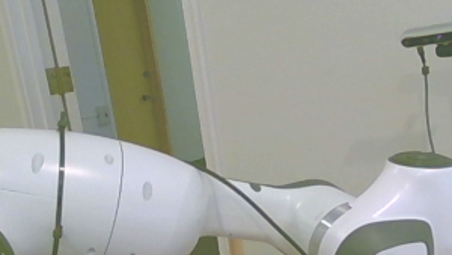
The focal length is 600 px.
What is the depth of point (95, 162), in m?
0.439
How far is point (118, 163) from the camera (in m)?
0.447
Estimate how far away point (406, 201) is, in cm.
56.8
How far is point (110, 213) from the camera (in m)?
0.436
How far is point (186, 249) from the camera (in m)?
0.479
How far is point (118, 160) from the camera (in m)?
0.449
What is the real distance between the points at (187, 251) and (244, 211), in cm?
14.3
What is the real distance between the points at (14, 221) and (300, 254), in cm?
29.8
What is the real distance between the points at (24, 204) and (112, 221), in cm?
6.1
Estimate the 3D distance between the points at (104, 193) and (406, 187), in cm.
29.0
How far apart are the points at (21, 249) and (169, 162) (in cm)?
12.8
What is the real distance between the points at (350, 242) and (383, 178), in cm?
8.1
